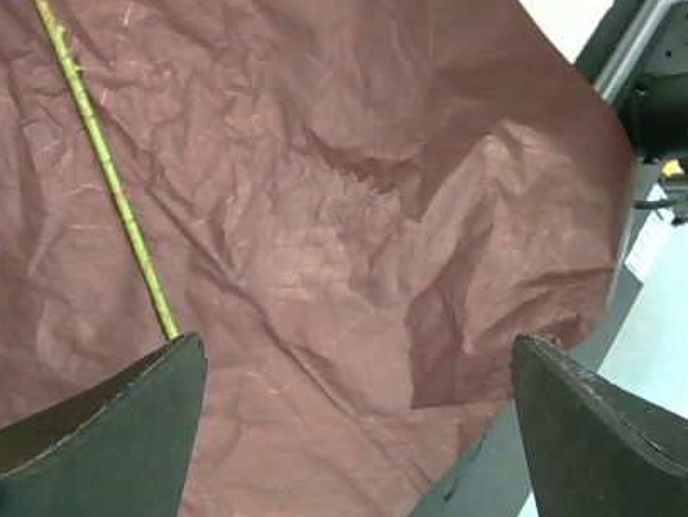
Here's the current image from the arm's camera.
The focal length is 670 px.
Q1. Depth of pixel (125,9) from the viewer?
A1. approx. 32.6 cm

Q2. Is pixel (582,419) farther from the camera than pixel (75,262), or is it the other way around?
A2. pixel (75,262)

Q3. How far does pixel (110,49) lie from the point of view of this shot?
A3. approx. 32.3 cm

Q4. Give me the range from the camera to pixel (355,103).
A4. approx. 38.8 cm

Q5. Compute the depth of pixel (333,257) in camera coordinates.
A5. approx. 38.6 cm

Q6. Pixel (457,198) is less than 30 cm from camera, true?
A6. no

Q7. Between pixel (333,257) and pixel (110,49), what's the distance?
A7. approx. 15.9 cm

